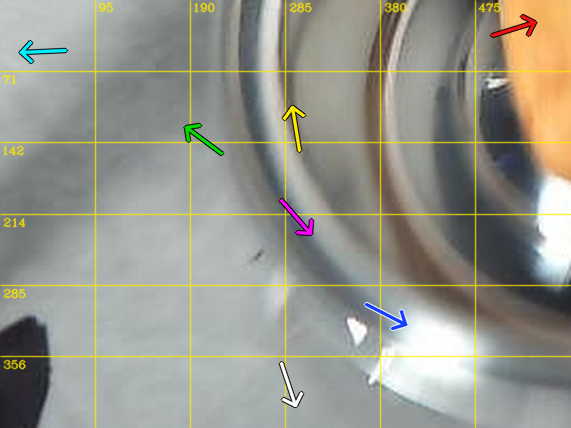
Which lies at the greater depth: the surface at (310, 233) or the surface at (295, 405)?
The surface at (295, 405).
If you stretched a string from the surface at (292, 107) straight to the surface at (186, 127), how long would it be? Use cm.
17.3cm.
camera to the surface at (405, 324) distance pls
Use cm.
26.5cm.
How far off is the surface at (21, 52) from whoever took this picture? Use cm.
55.0cm.
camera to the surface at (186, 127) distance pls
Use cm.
48.4cm.
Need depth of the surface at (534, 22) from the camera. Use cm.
29.9cm.
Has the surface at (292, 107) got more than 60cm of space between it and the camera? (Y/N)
N.
